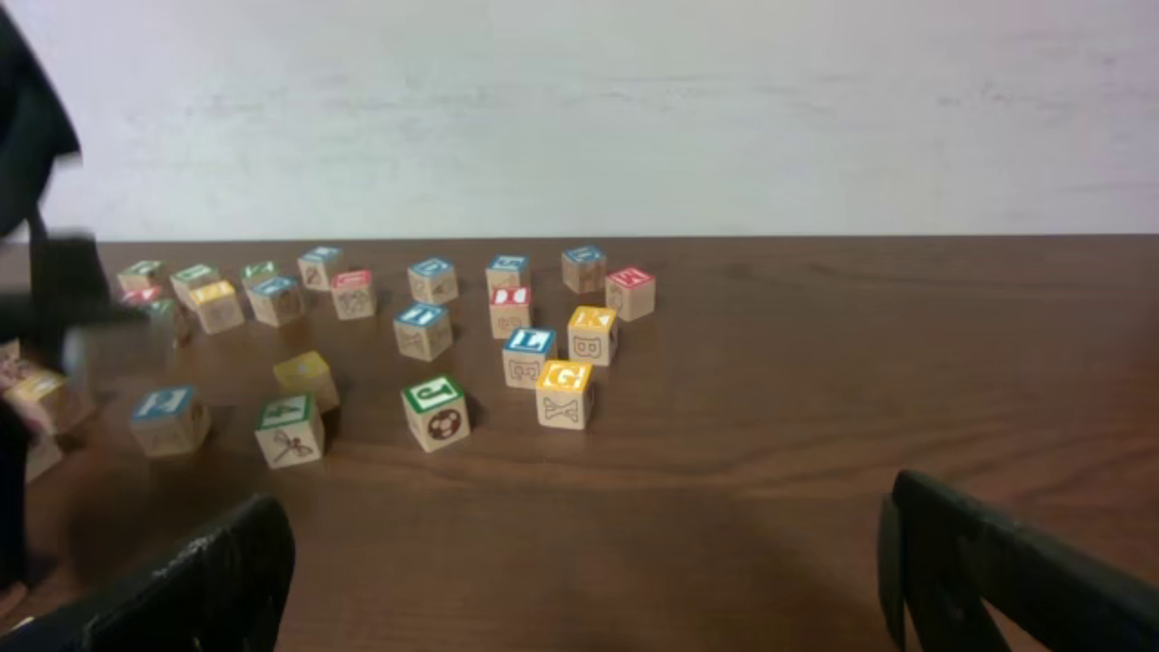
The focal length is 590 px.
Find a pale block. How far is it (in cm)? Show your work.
Location: (431, 399)
Endpoints: (426, 383), (448, 444)
Size in pixels = sqrt((448 - 426)^2 + (444 - 383)^2) = 65 px
Actual size ≈ 3.9 cm
Depth = focal length * actual size / size in pixels = 590 * 3.9 / 65 = 35.4 cm
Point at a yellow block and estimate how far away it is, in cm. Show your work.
Location: (565, 377)
Endpoints: (541, 374), (590, 378)
Size in pixels = sqrt((590 - 541)^2 + (378 - 374)^2) = 49 px
Actual size ≈ 3.0 cm
Depth = focal length * actual size / size in pixels = 590 * 3.0 / 49 = 36.1 cm
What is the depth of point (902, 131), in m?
0.542
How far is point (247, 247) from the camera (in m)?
0.644
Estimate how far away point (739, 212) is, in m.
0.595
